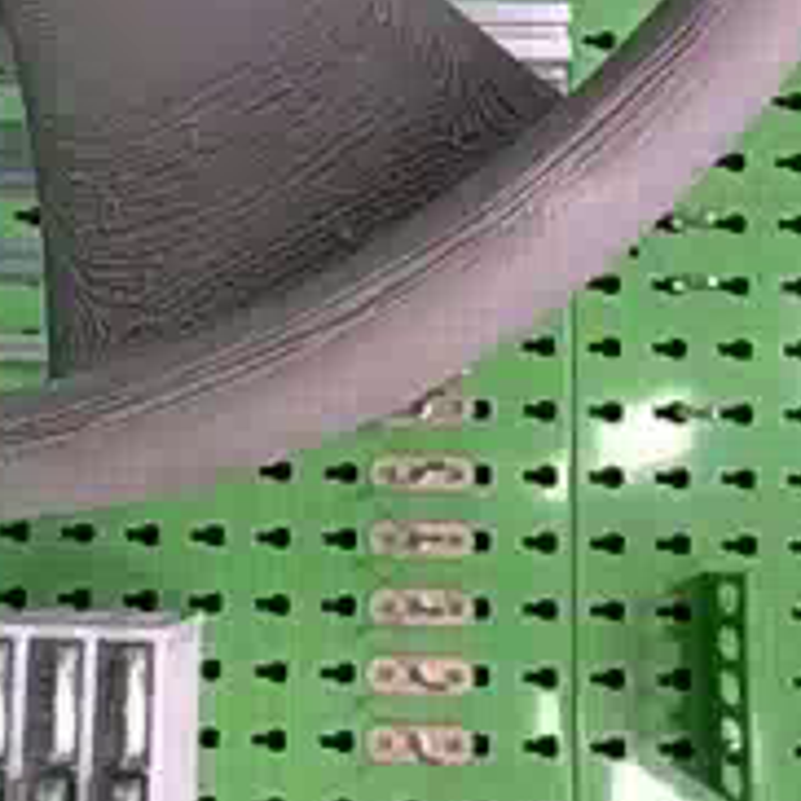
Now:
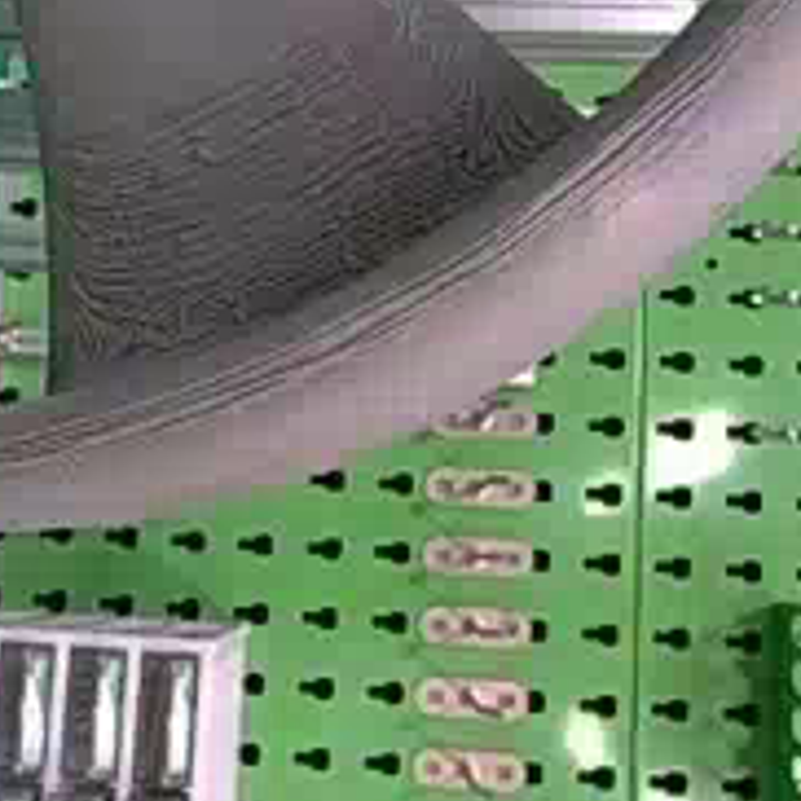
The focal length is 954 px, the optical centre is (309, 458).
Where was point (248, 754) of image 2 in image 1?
[208, 738]
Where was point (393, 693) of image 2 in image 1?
[345, 673]
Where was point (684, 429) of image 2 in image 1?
[614, 411]
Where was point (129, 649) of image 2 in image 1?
[86, 638]
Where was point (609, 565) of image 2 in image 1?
[546, 543]
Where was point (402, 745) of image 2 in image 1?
[354, 723]
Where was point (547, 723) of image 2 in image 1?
[493, 696]
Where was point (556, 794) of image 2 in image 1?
[503, 763]
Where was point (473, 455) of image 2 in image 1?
[414, 442]
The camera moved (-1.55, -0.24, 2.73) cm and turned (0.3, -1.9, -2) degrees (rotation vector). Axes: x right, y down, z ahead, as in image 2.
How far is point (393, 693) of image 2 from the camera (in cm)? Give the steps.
Same point in image 1: (345, 673)
Lens distortion: small
Without the rotation = (345, 673) rotated by (-0.3, 1.9, 2) degrees = (369, 680)
Disparity in x = 369 − 393 = -24 px
Pixels from centre = 369 − 309 = 60 px
Depth = (focal length × move right − pixels from centre × move ahead) ÷ disparity = (954 × (-1.55) − 60 × 2.73) ÷ (-24) = (-1478.7 − 163.8) ÷ (-24) = -1642.5 ÷ (-24) = 68.4 cm
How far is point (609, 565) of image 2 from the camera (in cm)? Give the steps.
Same point in image 1: (546, 543)
Lens distortion: small
Without the rotation = (546, 543) rotated by (-0.3, 1.9, 2) degrees = (577, 558)
Disparity in x = 577 − 609 = -32 px
Pixels from centre = 577 − 309 = 268 px
Depth = (focal length × move right − pixels from centre × move ahead) ÷ disparity = (954 × (-1.55) − 268 × 2.73) ÷ (-32) = (-1478.7 − 731.64) ÷ (-32) = -2210.34 ÷ (-32) = 69.1 cm
